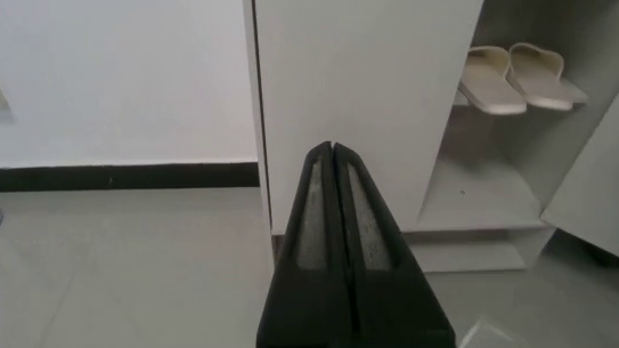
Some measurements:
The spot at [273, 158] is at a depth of 48.2 centimetres.
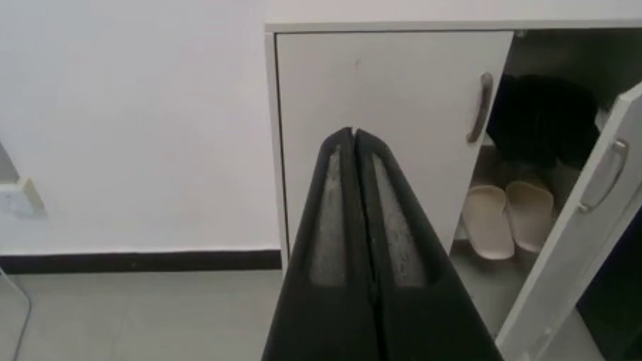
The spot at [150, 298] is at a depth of 105.3 centimetres.
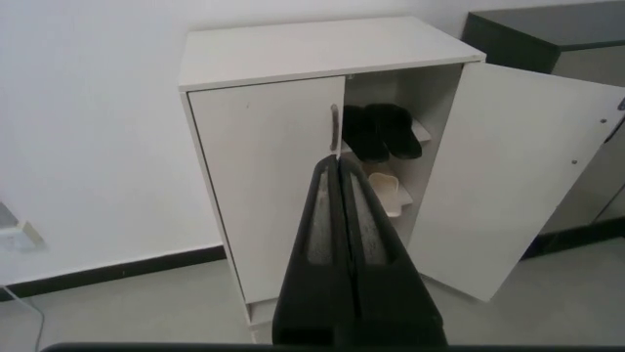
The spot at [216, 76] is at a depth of 44.4 centimetres.
